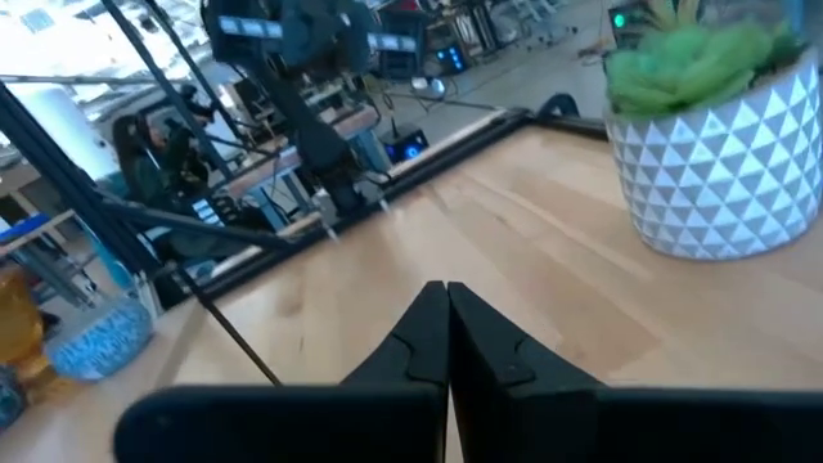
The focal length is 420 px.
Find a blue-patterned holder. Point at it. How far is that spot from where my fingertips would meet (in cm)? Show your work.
Where the fingertips would meet: at (450, 300), depth ~ 10.9 cm
Blue-patterned holder: at (100, 340), depth ~ 28.0 cm
Forward = object depth - fingertip depth = 28.0 - 10.9 = 17.1 cm
Right of the fingertips ~ -22.0 cm
Down from the fingertips ~ 5.6 cm
Total distance = sqrt(forward**2 + right**2 + down**2) = sqrt(17.1**2 + (-22.0)**2 + 5.6**2) = 28.4 cm
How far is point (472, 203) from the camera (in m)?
0.607
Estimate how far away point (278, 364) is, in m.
0.482
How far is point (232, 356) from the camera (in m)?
0.551
